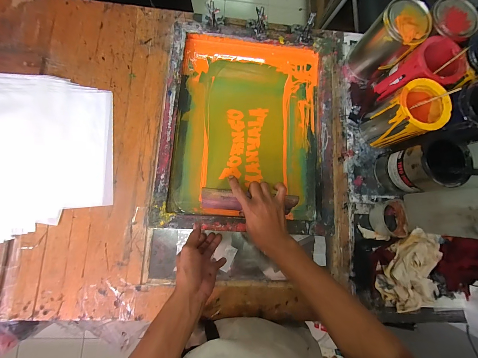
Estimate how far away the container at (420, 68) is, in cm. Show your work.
Endpoints: (373, 88), (467, 68)
Actual size ≈ 23.7 cm
Size in the image = sqrt((467 - 373)^2 + (88 - 68)^2) = 96 px
Focal length ≈ 230 px
Depth = focal length * actual size / size in the image = 230 * 23.7 / 96 = 56.8 cm
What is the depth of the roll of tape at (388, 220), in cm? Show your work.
Endpoints: (368, 218), (406, 218)
Actual size ≈ 9.2 cm
Size in the image = 406 - 368 = 38 px
Depth = focal length * actual size / size in the image = 230 * 9.2 / 38 = 55.7 cm
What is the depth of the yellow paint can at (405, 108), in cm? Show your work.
Endpoints: (359, 129), (450, 99)
Actual size ≈ 23.0 cm
Size in the image = sqrt((450 - 359)^2 + (129 - 99)^2) = 96 px
Depth = focal length * actual size / size in the image = 230 * 23.0 / 96 = 55.1 cm
